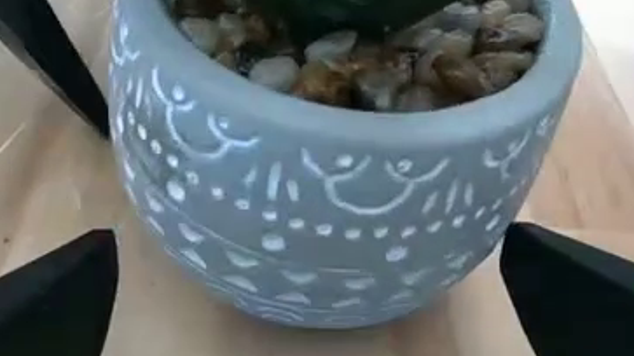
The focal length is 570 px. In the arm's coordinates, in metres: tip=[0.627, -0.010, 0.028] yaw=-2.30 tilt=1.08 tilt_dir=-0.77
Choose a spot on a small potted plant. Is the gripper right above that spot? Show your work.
Small potted plant: at (341, 178)
Going straight down, the gripper lands at: (315, 258)
Gap right in the picture: about -0.001 m
Gap up in the picture: about -0.005 m, ignoring height (the point only appears above the landing spot because of the viewpoint)
Picture right, in the arm's axes = (cos(yaw), sin(yaw)) = (cos(-2.30), sin(-2.30)) = (-0.666, -0.746)
Picture up, in the arm's axes = (-sin(yaw), cos(yaw)) = (0.746, -0.666)
Move = gap right * picture right + gap up * picture up = -0.001 * (-0.666, -0.746) + (-0.005) * (0.746, -0.666) = (-0.003, 0.004) m
New position = tip + move = (0.627, -0.010) + (-0.003, 0.004) = (0.624, -0.006) m
Distance to move = sqrt((-0.003)^2 + 0.004^2) = 0.005 m
Lined up (within 0.02 m)? 0.005 < 0.02, so yes
